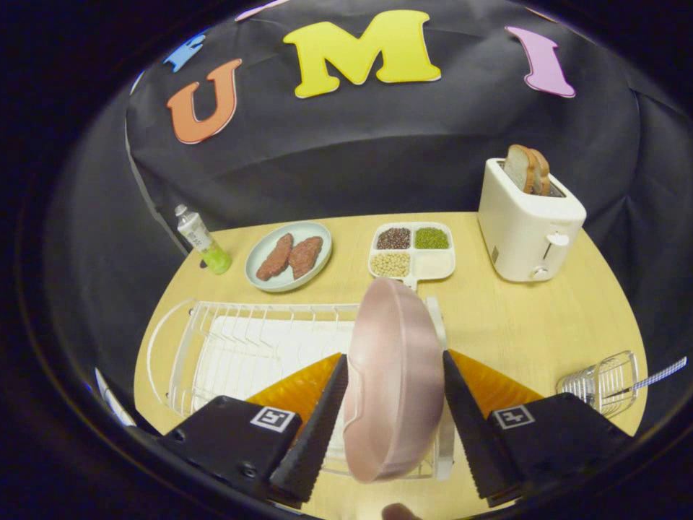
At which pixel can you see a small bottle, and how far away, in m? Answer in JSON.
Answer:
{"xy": [203, 240], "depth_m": 0.475}

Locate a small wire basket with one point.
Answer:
[601,383]

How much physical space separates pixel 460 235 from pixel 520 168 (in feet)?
0.762

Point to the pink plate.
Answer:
(393,379)

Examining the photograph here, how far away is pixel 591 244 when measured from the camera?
0.332m

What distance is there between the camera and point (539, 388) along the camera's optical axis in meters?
0.188

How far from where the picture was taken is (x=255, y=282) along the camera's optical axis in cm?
47.7

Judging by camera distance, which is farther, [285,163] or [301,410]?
[285,163]

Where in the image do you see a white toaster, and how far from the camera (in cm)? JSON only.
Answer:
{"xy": [529, 224], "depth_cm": 24.6}

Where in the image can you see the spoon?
(655,377)

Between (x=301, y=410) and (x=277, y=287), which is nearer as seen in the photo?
(x=301, y=410)

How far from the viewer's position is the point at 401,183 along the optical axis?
0.584 metres

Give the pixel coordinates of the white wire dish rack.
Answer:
(244, 347)

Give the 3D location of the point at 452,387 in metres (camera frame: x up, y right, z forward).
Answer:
(-0.076, 0.051, 0.094)

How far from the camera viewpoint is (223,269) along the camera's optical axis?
0.558 meters

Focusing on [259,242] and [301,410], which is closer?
[301,410]

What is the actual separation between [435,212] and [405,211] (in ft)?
0.335

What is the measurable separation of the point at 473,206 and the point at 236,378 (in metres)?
0.745

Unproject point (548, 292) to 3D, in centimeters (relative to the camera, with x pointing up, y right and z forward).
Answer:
(-6.6, 35.8, 29.6)

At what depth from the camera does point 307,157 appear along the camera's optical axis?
1.861 feet

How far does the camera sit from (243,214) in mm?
744

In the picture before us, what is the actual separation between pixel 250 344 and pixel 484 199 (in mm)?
557

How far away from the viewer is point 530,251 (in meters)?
0.274
